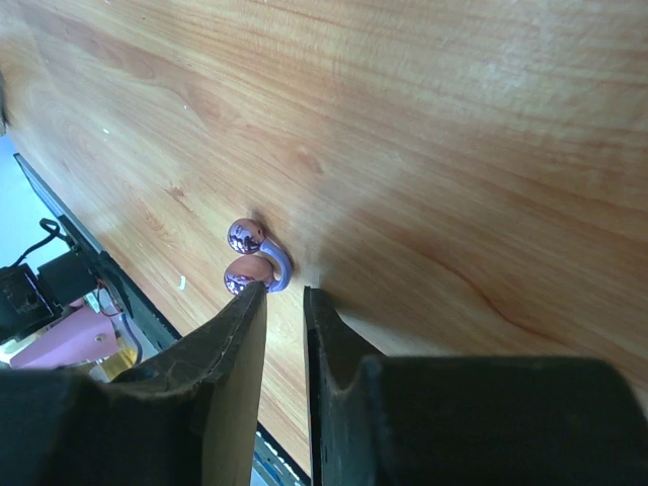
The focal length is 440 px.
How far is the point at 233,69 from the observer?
0.385 ft

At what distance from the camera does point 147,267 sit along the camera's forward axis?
13.63 inches

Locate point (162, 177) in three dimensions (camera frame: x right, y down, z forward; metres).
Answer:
(-0.079, -0.032, 0.207)

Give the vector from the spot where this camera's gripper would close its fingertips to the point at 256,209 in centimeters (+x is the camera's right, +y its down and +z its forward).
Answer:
(-1.0, -2.9, 0.1)

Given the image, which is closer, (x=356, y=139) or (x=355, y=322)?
(x=356, y=139)

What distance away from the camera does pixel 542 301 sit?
8.3 centimetres

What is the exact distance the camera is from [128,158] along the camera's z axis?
0.765 ft

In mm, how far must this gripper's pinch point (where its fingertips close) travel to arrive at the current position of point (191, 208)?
77

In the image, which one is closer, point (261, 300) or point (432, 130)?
point (432, 130)

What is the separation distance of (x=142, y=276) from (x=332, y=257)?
31.2 centimetres

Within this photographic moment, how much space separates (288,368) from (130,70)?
15.0 cm

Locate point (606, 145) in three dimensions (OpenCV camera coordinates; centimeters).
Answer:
(3.9, -1.4, 6.2)

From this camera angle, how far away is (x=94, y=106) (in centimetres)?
23.0

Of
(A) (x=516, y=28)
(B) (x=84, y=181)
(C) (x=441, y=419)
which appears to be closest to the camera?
(C) (x=441, y=419)

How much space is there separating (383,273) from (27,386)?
0.092 metres

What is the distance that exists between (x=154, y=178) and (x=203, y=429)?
177 millimetres

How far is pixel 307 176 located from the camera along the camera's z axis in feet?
0.388

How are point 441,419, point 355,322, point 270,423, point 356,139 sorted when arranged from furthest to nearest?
1. point 270,423
2. point 355,322
3. point 356,139
4. point 441,419

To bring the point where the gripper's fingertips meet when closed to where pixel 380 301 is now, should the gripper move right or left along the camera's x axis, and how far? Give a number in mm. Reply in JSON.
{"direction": "right", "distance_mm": 29}

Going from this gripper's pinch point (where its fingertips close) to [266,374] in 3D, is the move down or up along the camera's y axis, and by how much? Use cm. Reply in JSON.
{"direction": "down", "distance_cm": 5.8}

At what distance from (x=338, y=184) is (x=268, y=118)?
28 millimetres

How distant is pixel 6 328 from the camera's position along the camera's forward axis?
49.0 centimetres

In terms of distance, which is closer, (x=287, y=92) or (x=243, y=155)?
(x=287, y=92)

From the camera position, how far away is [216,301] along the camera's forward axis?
247mm

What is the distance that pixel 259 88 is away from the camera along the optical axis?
11.3cm

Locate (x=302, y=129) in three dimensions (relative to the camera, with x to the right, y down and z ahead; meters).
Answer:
(-0.006, -0.029, 0.109)
